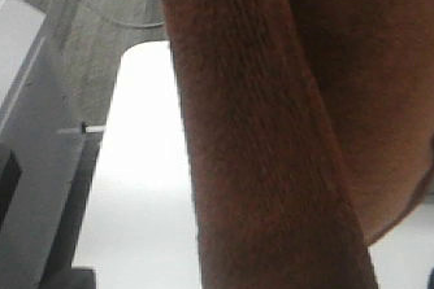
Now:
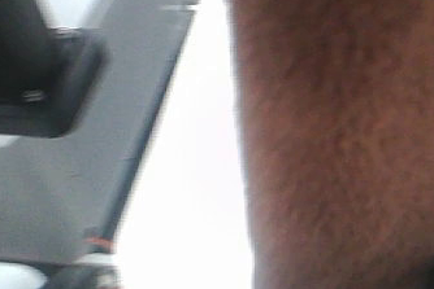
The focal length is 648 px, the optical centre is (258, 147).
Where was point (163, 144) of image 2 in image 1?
[83, 235]
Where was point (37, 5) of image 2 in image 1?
out of view
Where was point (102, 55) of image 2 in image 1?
[13, 164]
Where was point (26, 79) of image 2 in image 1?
out of view
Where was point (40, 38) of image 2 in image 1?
out of view
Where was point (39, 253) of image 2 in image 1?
out of view
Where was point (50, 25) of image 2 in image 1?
out of view
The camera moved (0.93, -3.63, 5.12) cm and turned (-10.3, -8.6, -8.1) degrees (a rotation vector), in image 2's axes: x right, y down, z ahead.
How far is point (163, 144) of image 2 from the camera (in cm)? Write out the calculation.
In image 1: (83, 235)
Lens distortion: small
With the camera's turn undone = (83, 235) rotated by (10.3, 8.6, 8.1) degrees = (182, 99)
Parallax in y = 99 - 144 = -45 px
Pixels from centre = 99 - 147 = -48 px
Depth = (focal length · move down - pixels from centre · move ahead) / parallax = (648 · (-3.63) - (-48) · 5.12) / (-45) = (-2352.24 - (-245.76)) / (-45) = -2106.48 / (-45) = 46.8 cm
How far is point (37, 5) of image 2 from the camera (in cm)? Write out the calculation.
In image 1: out of view, so can't triangulate
Estimated depth ≈ 45.9 cm
